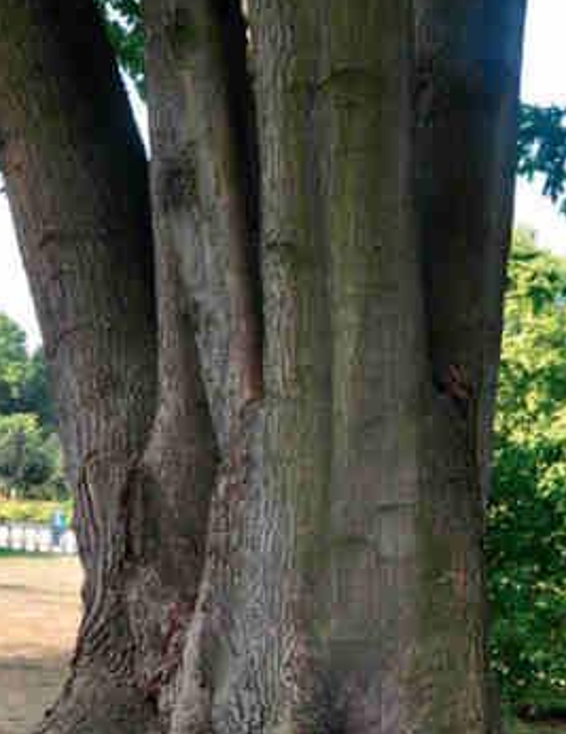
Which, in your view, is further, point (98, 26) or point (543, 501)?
point (543, 501)

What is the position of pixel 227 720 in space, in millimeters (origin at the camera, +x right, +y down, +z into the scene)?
(-188, 1181, 4458)

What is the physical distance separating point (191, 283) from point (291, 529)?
0.97 m

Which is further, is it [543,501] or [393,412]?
[543,501]

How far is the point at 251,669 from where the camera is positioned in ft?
14.5

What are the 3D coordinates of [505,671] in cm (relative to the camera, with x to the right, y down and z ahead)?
(150, 205, 906)

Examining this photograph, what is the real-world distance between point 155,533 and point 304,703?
99 centimetres

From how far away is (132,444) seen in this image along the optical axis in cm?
507

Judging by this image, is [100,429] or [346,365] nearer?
[346,365]

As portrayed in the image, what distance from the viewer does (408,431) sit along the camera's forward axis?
4.37 metres

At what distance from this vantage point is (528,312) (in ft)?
84.6

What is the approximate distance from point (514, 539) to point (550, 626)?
611mm

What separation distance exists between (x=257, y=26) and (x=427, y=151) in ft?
3.08

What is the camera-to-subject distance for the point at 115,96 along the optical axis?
5.21 metres

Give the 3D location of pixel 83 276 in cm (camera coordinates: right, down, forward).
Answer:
(-78, -35, 505)

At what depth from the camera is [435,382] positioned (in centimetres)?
463

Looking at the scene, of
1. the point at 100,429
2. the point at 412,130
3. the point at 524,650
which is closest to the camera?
the point at 412,130

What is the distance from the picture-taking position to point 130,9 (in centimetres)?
783

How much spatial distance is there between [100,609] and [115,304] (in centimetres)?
121

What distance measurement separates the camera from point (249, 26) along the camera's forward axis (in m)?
4.23

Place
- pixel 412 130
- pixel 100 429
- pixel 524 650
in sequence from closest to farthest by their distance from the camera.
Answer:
pixel 412 130
pixel 100 429
pixel 524 650

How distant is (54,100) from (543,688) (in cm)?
585

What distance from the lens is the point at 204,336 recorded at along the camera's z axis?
4689 millimetres
